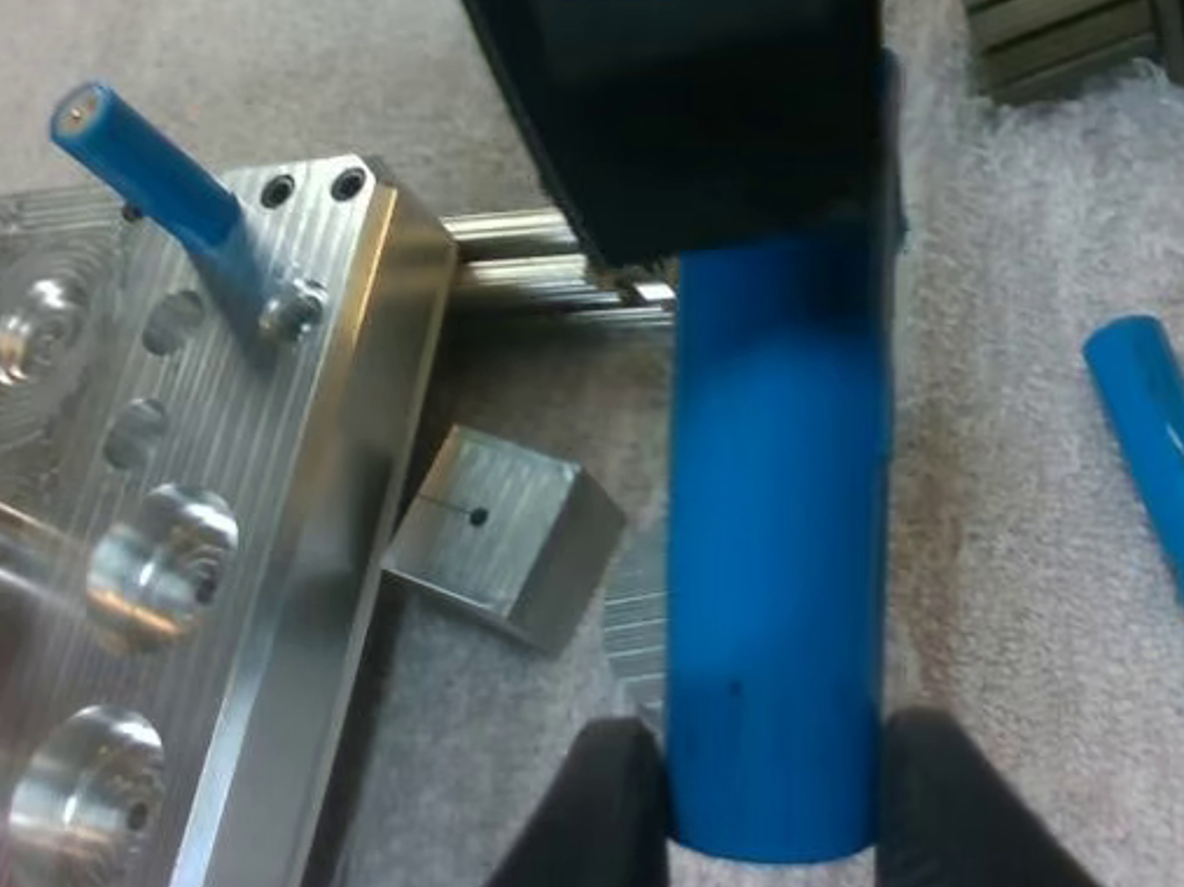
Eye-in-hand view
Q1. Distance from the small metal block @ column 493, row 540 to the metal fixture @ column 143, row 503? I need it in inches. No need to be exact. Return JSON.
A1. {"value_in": 3}

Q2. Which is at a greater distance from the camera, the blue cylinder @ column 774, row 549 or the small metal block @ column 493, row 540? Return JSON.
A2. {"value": "small metal block"}

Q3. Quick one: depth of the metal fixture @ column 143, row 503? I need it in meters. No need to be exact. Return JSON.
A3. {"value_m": 0.34}

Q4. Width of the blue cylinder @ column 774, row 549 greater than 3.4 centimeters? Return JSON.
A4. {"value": false}

